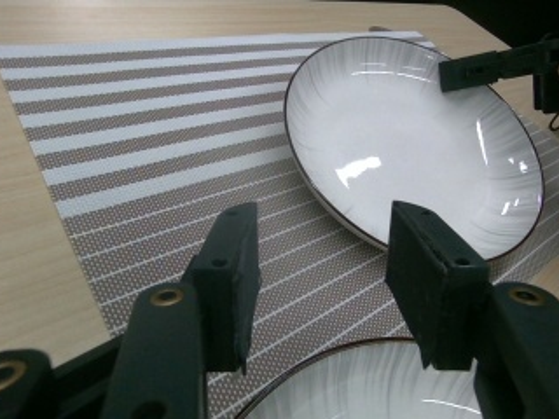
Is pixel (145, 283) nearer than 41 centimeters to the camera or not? yes
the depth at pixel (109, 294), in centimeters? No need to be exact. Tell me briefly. Pixel (109, 294) sits 17 centimeters from the camera.
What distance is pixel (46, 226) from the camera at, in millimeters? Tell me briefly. Pixel (46, 226) lies at roughly 180 millimeters from the camera.
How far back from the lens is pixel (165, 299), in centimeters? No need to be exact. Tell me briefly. Pixel (165, 299) is at a depth of 7 centimeters.
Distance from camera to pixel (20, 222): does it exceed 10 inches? no
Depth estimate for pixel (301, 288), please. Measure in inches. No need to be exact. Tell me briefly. The depth of pixel (301, 288) is 8 inches.
